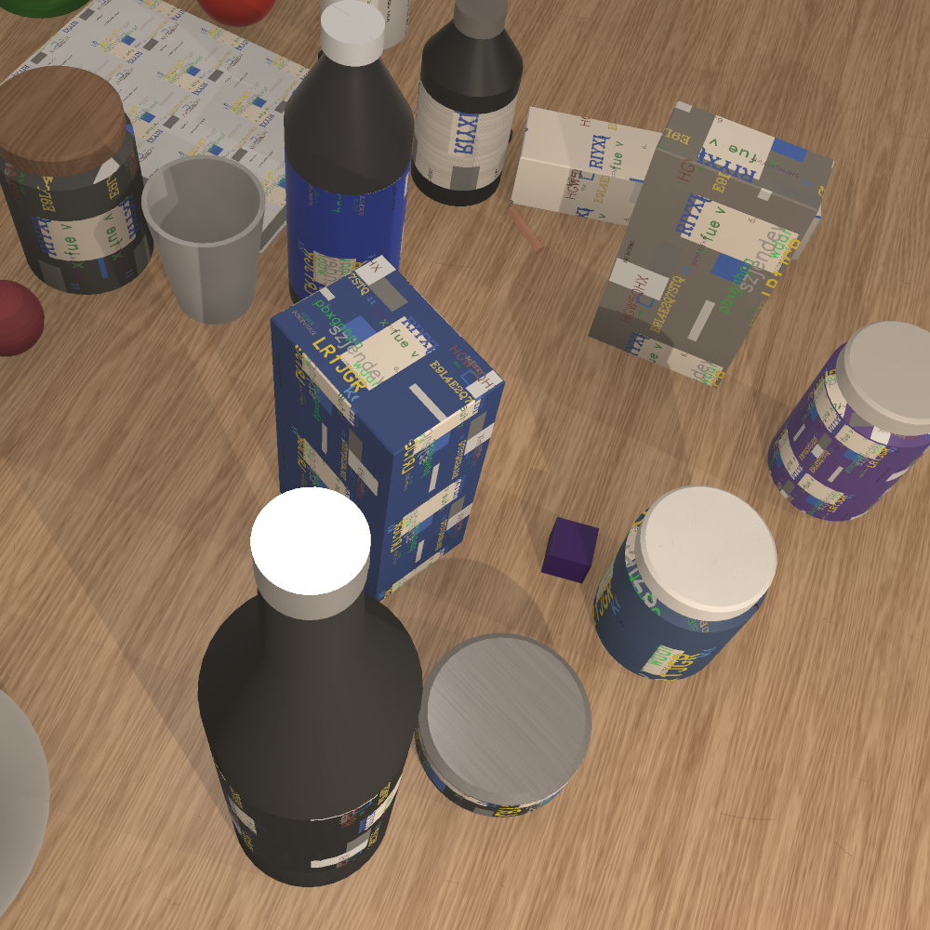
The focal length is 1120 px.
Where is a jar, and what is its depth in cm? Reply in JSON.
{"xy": [684, 582], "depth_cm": 51.6}
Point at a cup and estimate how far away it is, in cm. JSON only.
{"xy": [207, 215], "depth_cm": 65.8}
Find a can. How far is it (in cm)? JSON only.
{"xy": [502, 724], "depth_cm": 53.8}
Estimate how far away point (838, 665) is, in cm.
61.2
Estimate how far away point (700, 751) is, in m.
0.580
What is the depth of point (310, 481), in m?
0.567
